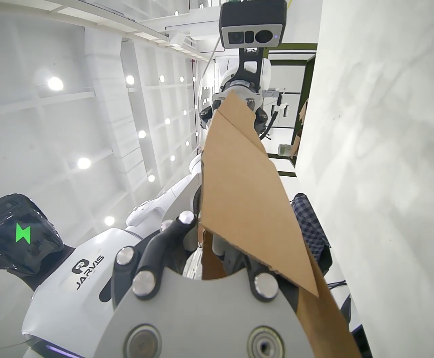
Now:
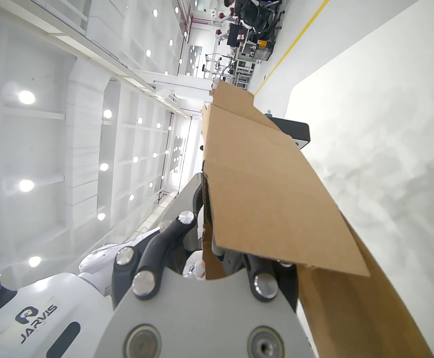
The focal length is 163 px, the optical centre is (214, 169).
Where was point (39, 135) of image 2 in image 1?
[79, 116]
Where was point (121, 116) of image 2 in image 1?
[143, 78]
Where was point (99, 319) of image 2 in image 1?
hidden
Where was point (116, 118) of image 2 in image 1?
[139, 82]
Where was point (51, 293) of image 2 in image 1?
[99, 246]
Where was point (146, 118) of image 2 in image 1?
[168, 74]
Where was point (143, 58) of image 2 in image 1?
[149, 3]
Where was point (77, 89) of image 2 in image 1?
[95, 61]
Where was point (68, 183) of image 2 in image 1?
[117, 154]
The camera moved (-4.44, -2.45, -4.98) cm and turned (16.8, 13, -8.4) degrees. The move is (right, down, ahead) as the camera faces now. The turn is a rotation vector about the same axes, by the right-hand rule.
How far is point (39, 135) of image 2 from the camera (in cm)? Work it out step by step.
In image 1: (79, 116)
Lens distortion: too large to triangulate
Depth ~ 277.0 cm
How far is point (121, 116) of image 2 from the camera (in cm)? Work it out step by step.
In image 1: (143, 78)
Lens distortion: small
Corrected for the turn = (143, 78) rotated by (-16.8, -13, 8.4) degrees = (117, 115)
Parallax in x = 117 - 121 = -4 px, too small to triangulate
Depth ~ 427.9 cm
